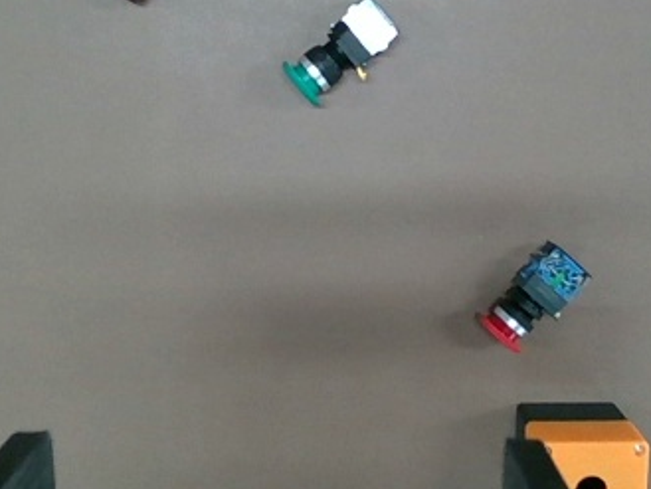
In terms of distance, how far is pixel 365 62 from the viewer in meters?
0.510

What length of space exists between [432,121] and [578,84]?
0.107 m

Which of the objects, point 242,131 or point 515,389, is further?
point 515,389

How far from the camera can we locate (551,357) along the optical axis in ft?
1.900

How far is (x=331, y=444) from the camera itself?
1.969 feet

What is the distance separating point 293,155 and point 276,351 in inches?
5.84

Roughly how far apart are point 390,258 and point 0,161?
0.294 metres

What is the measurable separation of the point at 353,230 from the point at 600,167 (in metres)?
0.184

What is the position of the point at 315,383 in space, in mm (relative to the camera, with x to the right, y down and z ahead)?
(-7, 103, 589)

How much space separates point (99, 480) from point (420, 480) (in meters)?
0.248

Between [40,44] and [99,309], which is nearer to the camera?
[40,44]

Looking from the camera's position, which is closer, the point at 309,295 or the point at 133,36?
the point at 133,36

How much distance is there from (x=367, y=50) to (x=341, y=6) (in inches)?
1.72

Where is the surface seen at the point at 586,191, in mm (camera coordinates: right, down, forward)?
(189, -39, 550)

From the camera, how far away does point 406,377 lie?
1.923 feet

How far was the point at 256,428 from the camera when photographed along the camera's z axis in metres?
0.599

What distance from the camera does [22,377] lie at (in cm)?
59.5

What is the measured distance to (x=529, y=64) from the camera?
1.740 ft

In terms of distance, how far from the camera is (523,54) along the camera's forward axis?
0.529 m

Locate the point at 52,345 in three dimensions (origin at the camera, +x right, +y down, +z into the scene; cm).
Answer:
(-20.6, 7.6, 58.9)

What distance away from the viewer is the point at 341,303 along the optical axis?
0.575 metres
